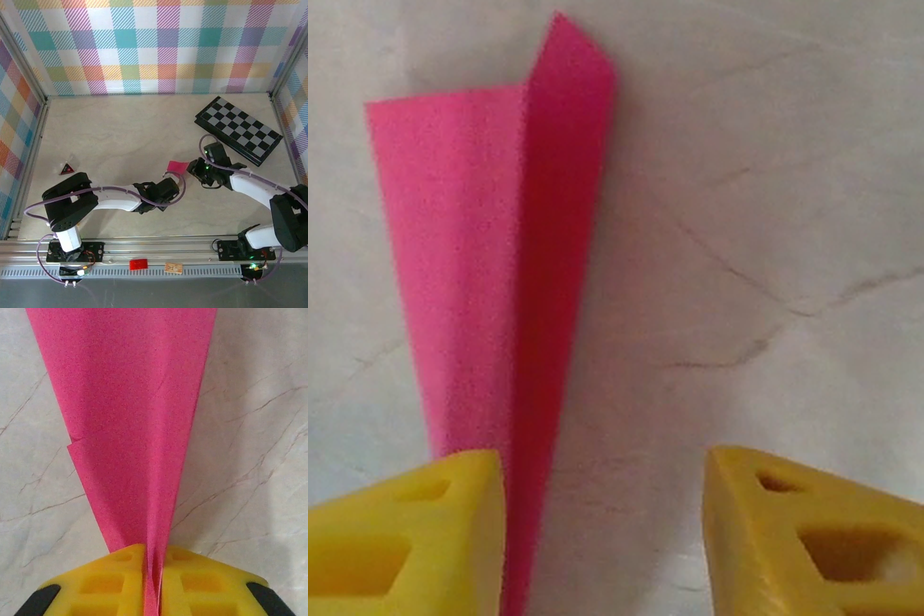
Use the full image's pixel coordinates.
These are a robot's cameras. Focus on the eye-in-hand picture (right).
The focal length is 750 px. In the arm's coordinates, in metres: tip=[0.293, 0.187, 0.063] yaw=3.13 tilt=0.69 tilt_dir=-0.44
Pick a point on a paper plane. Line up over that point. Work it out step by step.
Paper plane: pixel (500, 266)
Spot straight below the gripper: (776, 358)
Offset right in the picture ≈ -0.063 m
Offset up in the picture ≈ 0.008 m
Picture right, in the arm's axes = (cos(yaw), sin(yaw)) = (cos(3.13), sin(3.13)) = (-1.000, 0.012)
Picture up, in the arm's axes = (-sin(yaw), cos(yaw)) = (-0.012, -1.000)
Move = offset right · picture right + offset up · picture up = -0.063 · (-1.000, 0.012) + 0.008 · (-0.012, -1.000) = (0.063, -0.009) m
Goal = tip + move = (0.293, 0.187) + (0.063, -0.009) = (0.356, 0.178) m
Length of the move = √(0.063² + (-0.009)²) = 0.064 m
Lined up already (within 0.02 m)? 0.064 ≥ 0.02, so no
